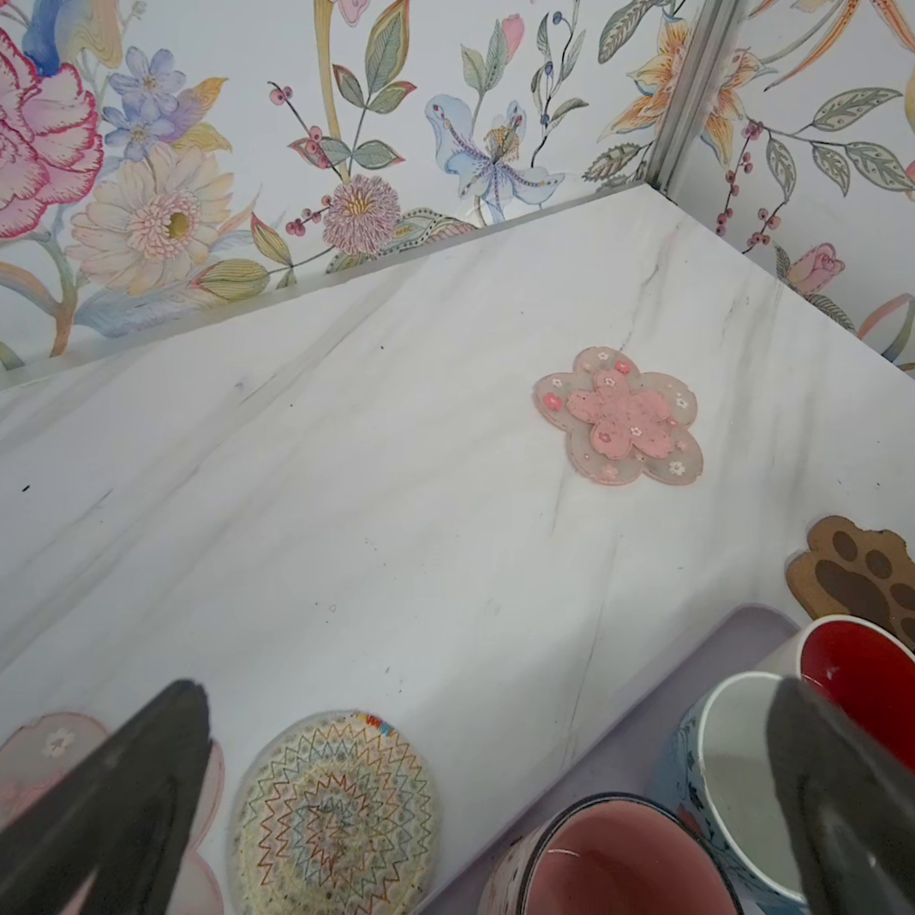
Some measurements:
the woven round coaster seen at (338, 810) position wrt fingertips: 3.1 inches left, 9.5 inches down and 4.8 inches forward
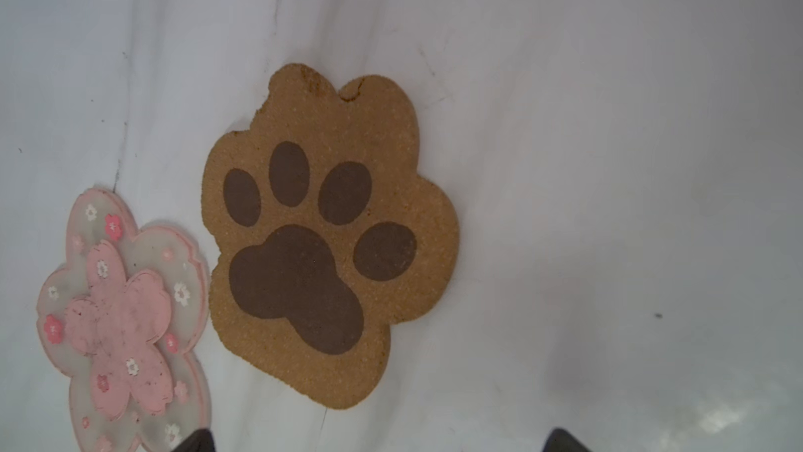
the paw coaster seen at (327, 221) position wrt fingertips: 0.7 inches left, 1.6 inches up and 2.5 inches forward
